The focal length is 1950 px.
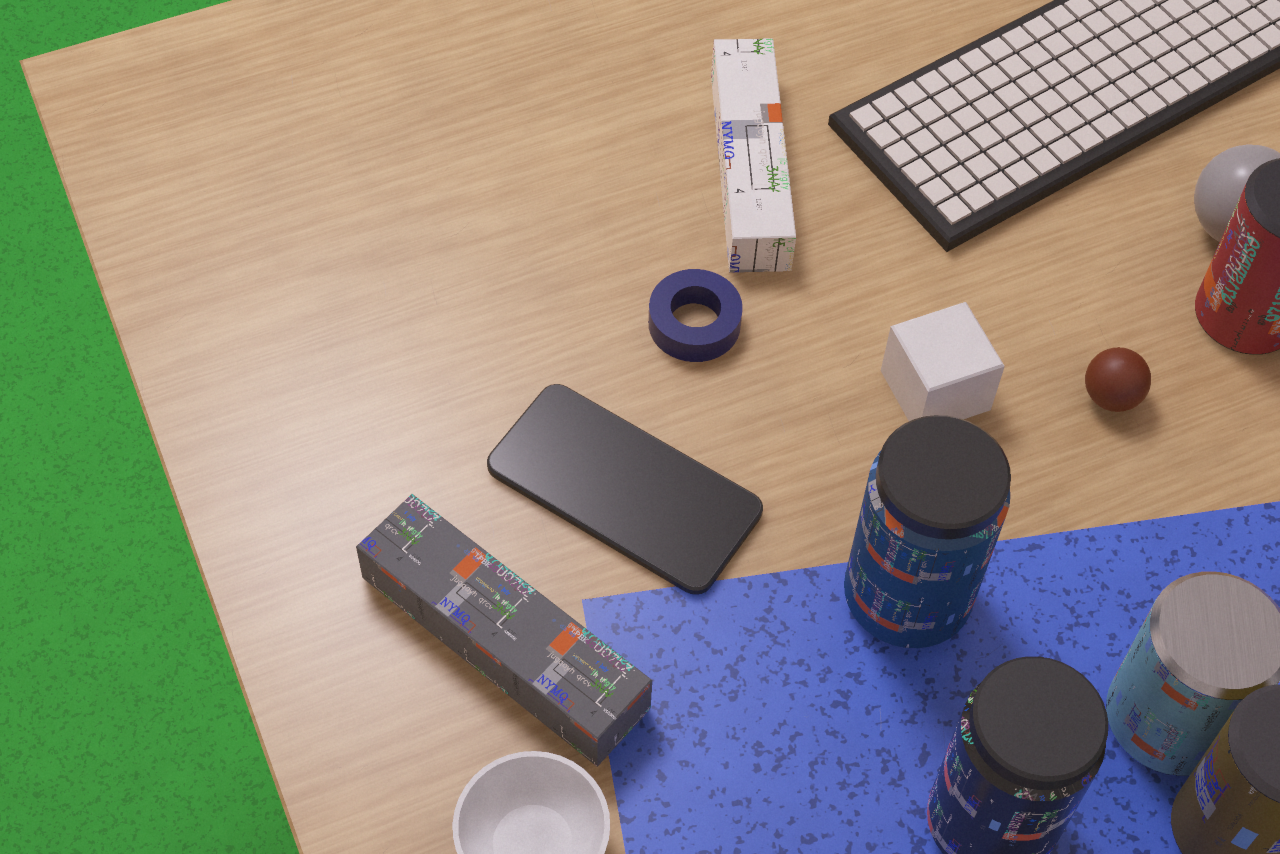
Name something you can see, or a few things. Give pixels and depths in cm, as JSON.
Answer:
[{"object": "box", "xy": [752, 156], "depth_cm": 127.1}, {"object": "block", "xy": [942, 365], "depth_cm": 116.9}]

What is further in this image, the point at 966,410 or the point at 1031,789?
the point at 966,410

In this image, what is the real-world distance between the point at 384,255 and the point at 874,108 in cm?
34.7

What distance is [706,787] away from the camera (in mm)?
1077

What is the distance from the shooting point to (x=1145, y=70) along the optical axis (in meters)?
1.35

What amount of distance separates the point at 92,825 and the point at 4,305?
680mm

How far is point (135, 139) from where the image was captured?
1.31 m

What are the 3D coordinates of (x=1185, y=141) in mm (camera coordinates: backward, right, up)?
(-1335, 373, 195)

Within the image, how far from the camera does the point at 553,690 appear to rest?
1.06 meters

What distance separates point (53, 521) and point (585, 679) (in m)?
1.27

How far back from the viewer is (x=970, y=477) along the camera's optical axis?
1.02 metres

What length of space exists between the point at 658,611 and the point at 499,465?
0.13 meters

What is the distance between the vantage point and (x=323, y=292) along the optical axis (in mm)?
1251

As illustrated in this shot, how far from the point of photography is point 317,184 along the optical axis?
129.8 centimetres

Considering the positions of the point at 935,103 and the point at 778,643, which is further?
the point at 935,103

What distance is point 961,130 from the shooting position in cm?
131.8

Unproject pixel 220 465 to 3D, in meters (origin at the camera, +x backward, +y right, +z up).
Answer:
(-1.180, -0.254, -0.023)

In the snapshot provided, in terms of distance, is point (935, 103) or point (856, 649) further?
point (935, 103)
